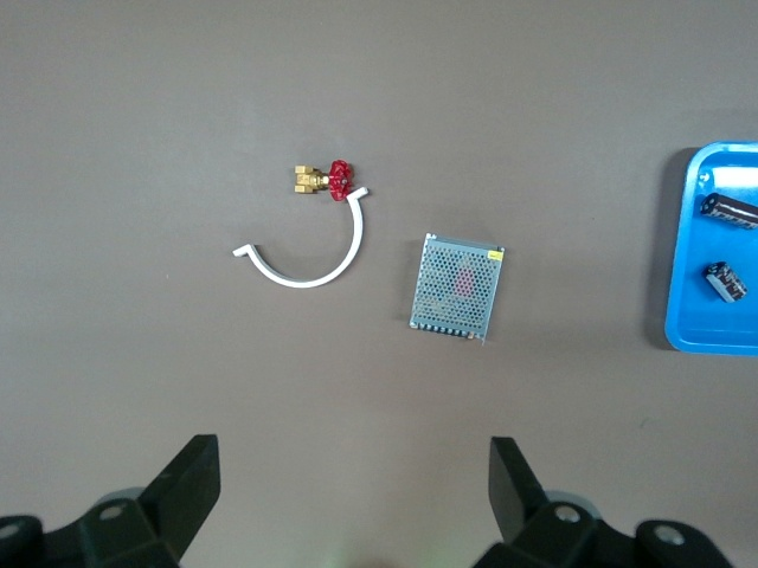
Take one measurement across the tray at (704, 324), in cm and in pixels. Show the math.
Actual span ≈ 26.0 cm
Opposite edges: (711, 144), (711, 353)
Span in the image = 353 − 144 = 209 px
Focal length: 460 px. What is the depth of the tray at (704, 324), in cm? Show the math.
Distance = focal length × actual span ÷ span in the image = 460 × 26.0 ÷ 209 = 57.2 cm
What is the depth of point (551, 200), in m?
0.60
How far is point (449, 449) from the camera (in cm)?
66.5
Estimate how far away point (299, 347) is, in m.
0.66
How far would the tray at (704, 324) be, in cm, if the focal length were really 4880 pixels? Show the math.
Distance = focal length × actual span ÷ span in the image = 4880 × 26.0 ÷ 209 = 607.1 cm
